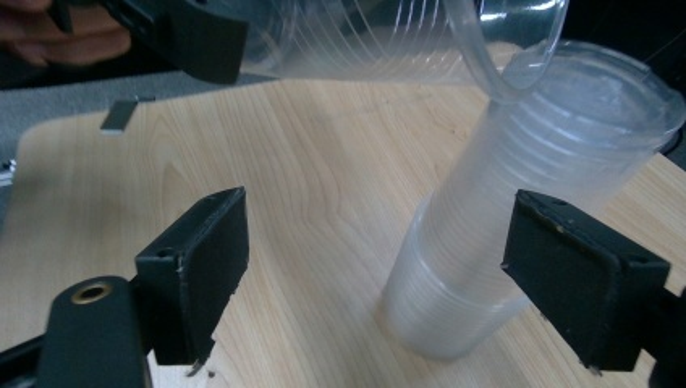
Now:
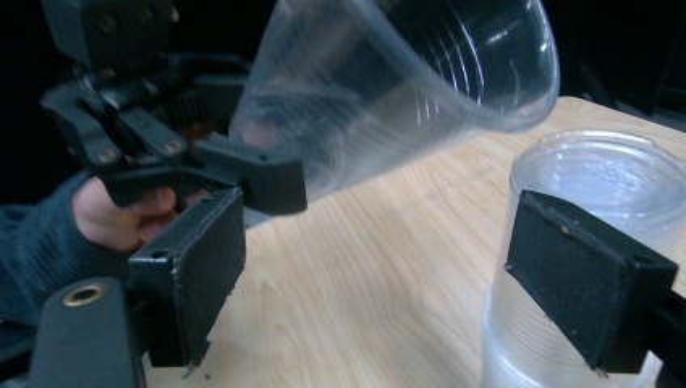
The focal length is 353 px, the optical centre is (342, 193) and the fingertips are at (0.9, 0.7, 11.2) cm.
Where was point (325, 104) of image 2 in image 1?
out of view
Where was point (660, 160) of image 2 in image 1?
[651, 89]
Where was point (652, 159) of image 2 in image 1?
[644, 86]
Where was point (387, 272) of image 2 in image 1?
[309, 175]
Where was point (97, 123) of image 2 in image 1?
out of view
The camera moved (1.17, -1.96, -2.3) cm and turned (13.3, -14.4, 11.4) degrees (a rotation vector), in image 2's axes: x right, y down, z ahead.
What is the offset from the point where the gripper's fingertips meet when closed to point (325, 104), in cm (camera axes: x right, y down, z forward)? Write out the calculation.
Match in image 1: out of view, so can't triangulate
Estimated depth: about 8.4 cm
Right of the camera = (x - centre x) * depth / focal length = (325 - 342) * 8.4 / 353 = -0.4 cm
Down from the camera = (y - centre y) * depth / focal length = (104 - 193) * 8.4 / 353 = -2.1 cm
From the fingertips = (right, down, depth) - fingertips = (-0.4, -2.1, 8.4) - (0.9, 0.7, 11.2) = (-1.3, -2.8, -2.8) cm
Is that point where the fingertips would close? no
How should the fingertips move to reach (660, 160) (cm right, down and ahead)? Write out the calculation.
Match in image 1: (651, 89)
Lens distortion: small
Without the rotation = (651, 89) rotated by (-13.3, 14.4, -11.4) degrees = (793, 75)
Parallax in x = 793 - 660 = 133 px
Pixels from centre = 793 - 342 = 451 px
Depth = (focal length * move right - pixels from centre * move ahead) / parallax = (353 * 1.17 - 451 * (-2.3)) / 133 = (413.01 - (-1037.3)) / 133 = 1450.31 / 133 = 10.9 cm
Right of the camera = (x - centre x) * depth / focal length = (660 - 342) * 10.9 / 353 = 9.8 cm
Down from the camera = (y - centre y) * depth / focal length = (160 - 193) * 10.9 / 353 = -1.0 cm
From the fingertips = (right, down, depth) - fingertips = (9.8, -1.0, 10.9) - (0.9, 0.7, 11.2) = (8.9, -1.7, -0.3) cm
Is that point where the fingertips would close? no
